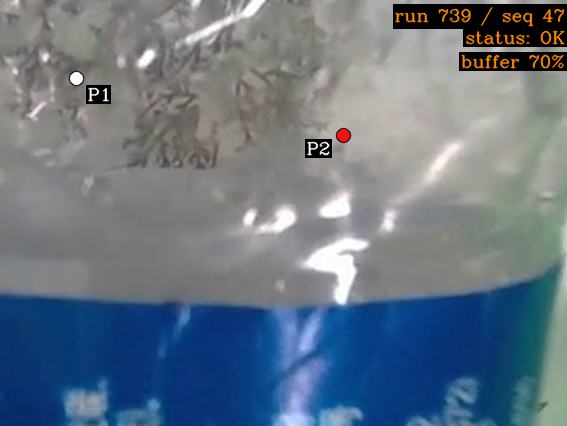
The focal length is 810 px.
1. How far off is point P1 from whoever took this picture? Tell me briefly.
I'd say 8.7cm.
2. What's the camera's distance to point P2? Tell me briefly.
The depth is 9.7cm.
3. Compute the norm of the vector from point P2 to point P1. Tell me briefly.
Close to 3.1cm.
